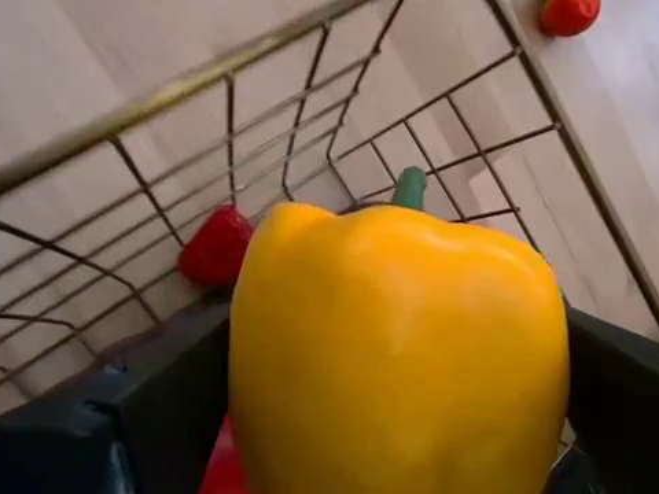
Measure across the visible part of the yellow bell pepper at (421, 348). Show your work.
Real size ≈ 6.3 cm
Edges: (229, 348), (566, 348)
Size in pixels = 566 − 229 = 337 px
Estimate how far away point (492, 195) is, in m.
0.281
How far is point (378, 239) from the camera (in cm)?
7.5
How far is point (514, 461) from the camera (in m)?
0.078
